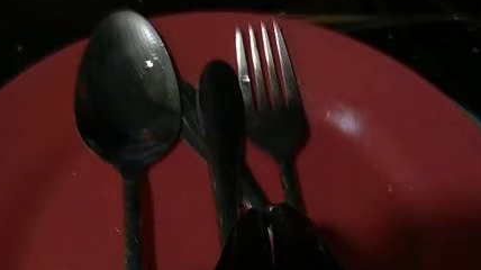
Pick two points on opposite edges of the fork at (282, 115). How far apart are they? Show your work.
Actual size: about 2.4 cm
Endpoints: (246, 124), (303, 110)
Size in the image = sqrt((303 - 246)^2 + (124 - 110)^2) = 59 px
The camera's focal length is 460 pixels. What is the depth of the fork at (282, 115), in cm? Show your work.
Distance = focal length * actual size / size in the image = 460 * 2.4 / 59 = 18.7 cm
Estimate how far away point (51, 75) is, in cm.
17.2
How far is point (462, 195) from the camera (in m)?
0.158
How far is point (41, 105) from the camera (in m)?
0.169
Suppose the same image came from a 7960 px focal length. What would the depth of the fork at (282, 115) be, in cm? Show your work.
Distance = focal length * actual size / size in the image = 7960 * 2.4 / 59 = 323.8 cm
